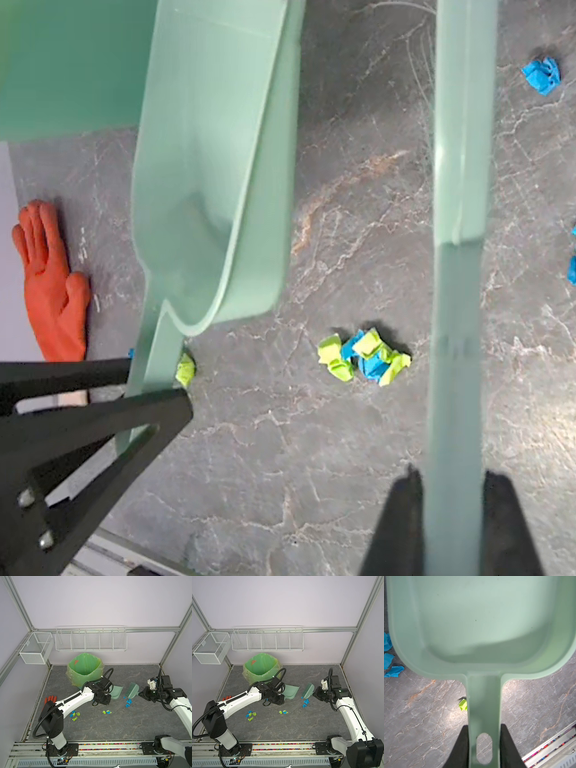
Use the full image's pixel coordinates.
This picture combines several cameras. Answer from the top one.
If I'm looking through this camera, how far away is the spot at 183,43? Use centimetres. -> About 29.0 cm.
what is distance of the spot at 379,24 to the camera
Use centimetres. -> About 31.8 cm from the camera.
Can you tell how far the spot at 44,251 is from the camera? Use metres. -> The spot at 44,251 sits about 0.716 m away.
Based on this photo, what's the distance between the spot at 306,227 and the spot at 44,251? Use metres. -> About 0.402 m apart.
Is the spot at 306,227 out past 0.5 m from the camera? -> no
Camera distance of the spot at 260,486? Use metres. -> Around 0.512 m.
